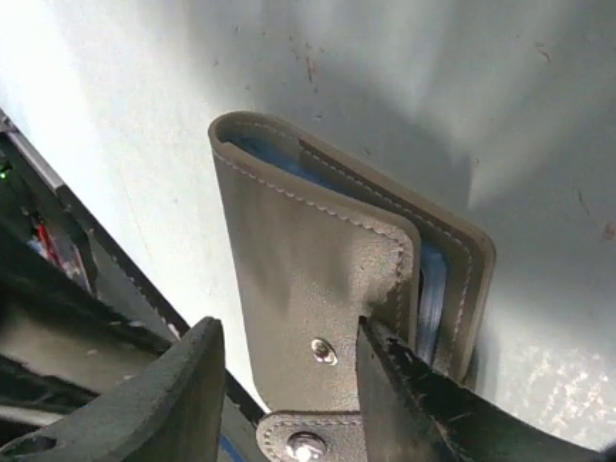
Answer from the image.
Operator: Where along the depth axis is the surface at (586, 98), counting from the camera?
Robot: Maybe 95 millimeters.
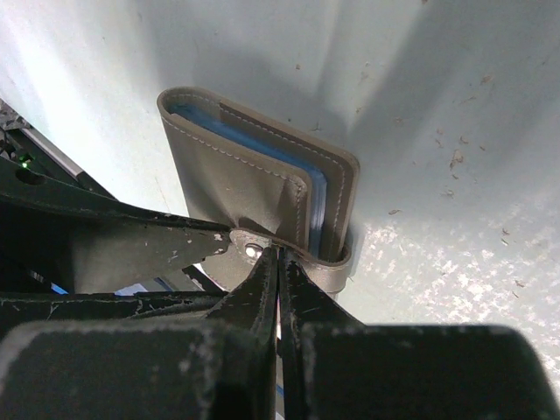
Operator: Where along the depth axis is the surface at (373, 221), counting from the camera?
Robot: Maybe 127 millimeters.
